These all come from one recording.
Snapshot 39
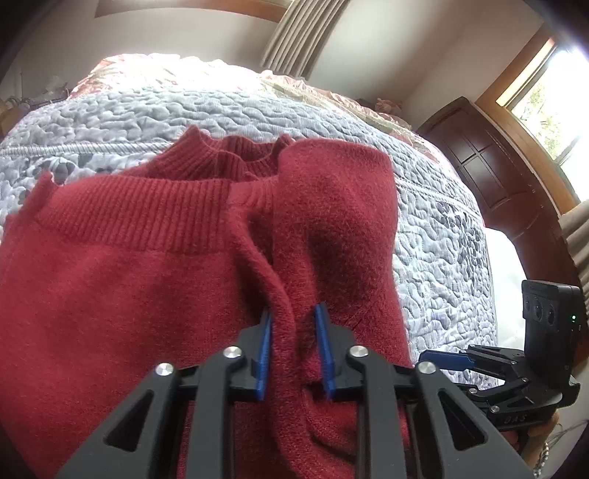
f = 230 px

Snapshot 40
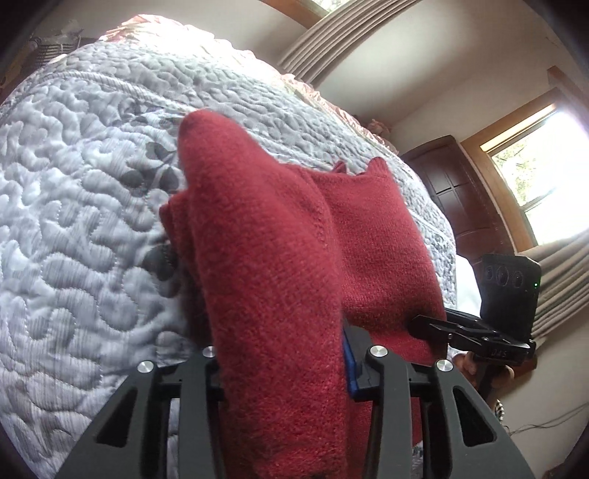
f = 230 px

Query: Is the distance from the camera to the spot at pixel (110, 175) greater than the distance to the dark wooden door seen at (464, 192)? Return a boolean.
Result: False
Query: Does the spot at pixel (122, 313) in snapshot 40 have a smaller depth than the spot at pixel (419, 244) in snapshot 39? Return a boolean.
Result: True
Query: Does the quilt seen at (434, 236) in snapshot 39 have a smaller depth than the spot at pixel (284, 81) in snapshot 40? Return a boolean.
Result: True
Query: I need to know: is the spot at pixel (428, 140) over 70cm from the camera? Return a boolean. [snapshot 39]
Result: True
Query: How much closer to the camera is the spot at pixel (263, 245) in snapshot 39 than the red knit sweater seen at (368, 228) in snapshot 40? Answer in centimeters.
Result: 3.3
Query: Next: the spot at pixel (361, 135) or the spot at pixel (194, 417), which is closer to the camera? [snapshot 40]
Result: spot at pixel (194, 417)
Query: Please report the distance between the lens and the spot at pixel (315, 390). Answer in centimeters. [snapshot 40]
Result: 7.0
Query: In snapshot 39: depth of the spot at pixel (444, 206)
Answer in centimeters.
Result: 31.2
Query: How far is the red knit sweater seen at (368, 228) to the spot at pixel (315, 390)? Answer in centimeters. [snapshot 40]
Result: 12.7
